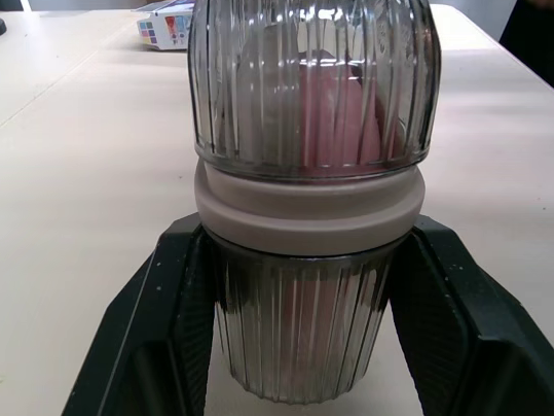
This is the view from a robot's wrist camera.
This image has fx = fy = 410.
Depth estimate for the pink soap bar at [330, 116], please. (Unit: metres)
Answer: Maybe 0.062 metres.
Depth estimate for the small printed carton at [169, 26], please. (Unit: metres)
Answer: Maybe 0.381 metres.
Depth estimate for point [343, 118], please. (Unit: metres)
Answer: Maybe 0.062 metres.
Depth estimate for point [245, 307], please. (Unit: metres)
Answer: Maybe 0.082 metres.
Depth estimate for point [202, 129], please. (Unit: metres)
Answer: Maybe 0.069 metres.
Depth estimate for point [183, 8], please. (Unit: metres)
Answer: Maybe 0.375 metres.
